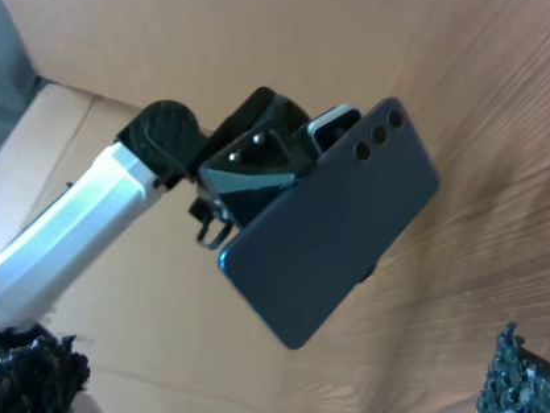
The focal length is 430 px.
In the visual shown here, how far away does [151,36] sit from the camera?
0.85 meters

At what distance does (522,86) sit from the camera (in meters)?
0.36

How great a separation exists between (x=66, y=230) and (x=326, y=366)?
474mm

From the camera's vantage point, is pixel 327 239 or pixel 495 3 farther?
pixel 495 3

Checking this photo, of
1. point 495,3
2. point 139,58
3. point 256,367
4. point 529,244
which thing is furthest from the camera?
point 256,367

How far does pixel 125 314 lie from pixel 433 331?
78.8 centimetres

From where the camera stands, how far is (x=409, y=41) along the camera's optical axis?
70.9 centimetres

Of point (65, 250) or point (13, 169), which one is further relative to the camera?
point (13, 169)

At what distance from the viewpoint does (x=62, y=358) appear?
0.09m

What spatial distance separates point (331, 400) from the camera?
622 mm

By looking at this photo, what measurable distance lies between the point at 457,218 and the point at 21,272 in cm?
39.1

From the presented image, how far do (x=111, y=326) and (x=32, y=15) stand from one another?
685 mm

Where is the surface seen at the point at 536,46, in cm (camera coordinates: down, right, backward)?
(-13.6, 22.2, -35.6)

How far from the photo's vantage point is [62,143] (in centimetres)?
108.9

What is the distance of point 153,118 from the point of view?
0.37m

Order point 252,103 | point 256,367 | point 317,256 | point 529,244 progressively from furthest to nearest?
point 256,367, point 252,103, point 529,244, point 317,256

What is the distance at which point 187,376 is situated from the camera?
3.203ft

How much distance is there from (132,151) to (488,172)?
0.32m

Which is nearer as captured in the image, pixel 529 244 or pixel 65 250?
pixel 529 244

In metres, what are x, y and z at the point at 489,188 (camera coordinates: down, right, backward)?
(-0.016, 0.188, -0.369)

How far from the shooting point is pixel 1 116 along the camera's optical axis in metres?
2.58

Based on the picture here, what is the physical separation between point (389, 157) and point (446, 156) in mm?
229

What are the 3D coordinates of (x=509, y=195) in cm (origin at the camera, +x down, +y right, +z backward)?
(-0.8, 18.9, -33.9)
